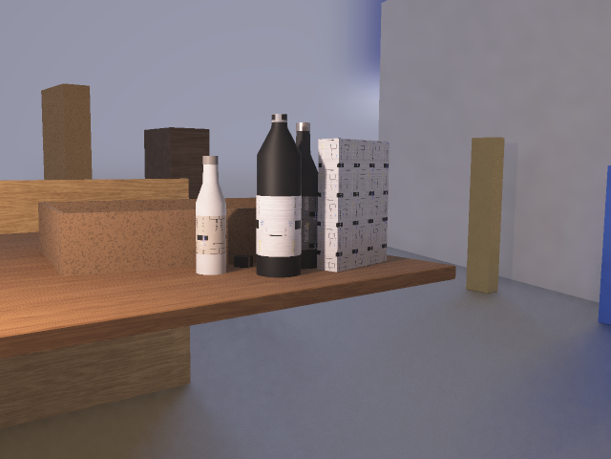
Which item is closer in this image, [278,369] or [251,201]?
[251,201]

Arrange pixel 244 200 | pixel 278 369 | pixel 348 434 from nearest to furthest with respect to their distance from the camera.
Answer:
pixel 244 200, pixel 348 434, pixel 278 369

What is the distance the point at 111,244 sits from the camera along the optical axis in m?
1.175

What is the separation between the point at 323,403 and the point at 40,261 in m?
1.178

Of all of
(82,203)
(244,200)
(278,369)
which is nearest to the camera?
(82,203)

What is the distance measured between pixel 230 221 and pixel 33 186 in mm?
898

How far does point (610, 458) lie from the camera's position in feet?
5.861

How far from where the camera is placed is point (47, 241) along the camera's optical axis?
52.37 inches

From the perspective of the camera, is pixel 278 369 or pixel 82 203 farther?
pixel 278 369

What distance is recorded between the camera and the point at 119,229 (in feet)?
3.875

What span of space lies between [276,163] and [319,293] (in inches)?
10.02

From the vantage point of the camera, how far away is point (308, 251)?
1.261 meters

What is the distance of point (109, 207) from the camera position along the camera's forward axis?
1545 mm

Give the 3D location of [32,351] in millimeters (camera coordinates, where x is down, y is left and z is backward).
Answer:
(157, 351, -764)

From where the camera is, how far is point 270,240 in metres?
1.154

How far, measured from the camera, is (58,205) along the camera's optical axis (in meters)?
1.482

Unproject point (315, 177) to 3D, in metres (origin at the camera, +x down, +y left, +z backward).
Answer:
(-0.107, -0.020, -1.254)

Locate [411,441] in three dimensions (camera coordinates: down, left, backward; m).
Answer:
(0.639, -0.321, -1.858)

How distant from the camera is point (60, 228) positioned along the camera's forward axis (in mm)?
1129

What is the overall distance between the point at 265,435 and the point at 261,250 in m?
0.917

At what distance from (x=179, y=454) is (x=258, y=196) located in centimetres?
94.3

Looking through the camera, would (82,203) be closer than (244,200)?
Yes

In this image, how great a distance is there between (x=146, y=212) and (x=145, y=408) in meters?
1.081
